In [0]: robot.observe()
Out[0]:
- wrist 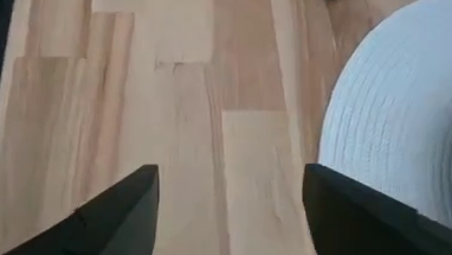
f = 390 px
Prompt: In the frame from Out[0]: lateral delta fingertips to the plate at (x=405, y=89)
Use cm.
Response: right by 13.6 cm

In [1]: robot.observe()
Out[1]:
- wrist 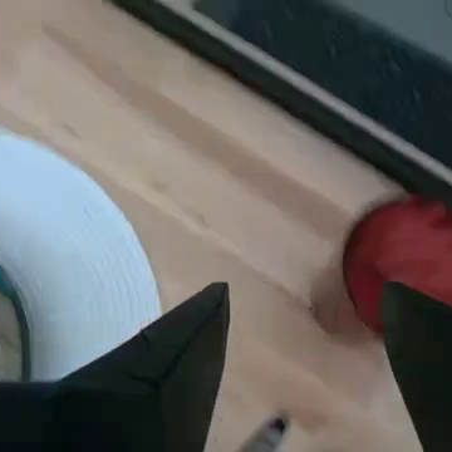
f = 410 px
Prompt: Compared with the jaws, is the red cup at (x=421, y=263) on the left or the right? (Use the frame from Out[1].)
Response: right

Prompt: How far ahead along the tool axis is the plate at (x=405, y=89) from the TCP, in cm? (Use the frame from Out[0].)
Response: 16.0 cm

